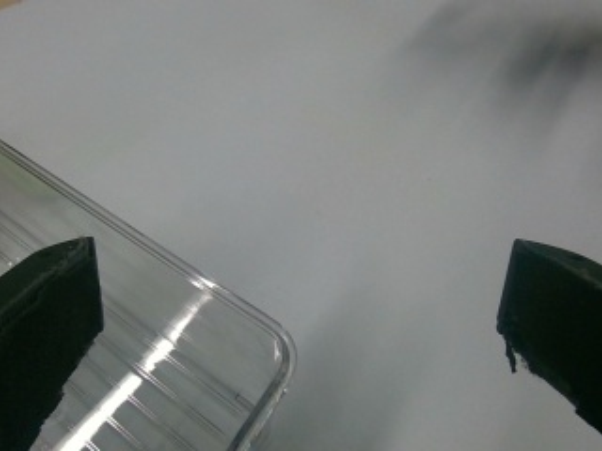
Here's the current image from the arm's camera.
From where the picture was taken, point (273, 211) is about 8.7 in away.
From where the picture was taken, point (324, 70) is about 12.1 in away.
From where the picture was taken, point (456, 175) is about 10.0 in away.
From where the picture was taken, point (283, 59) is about 12.3 in away.
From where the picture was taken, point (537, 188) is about 10.1 in away.
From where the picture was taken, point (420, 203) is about 9.3 in away.
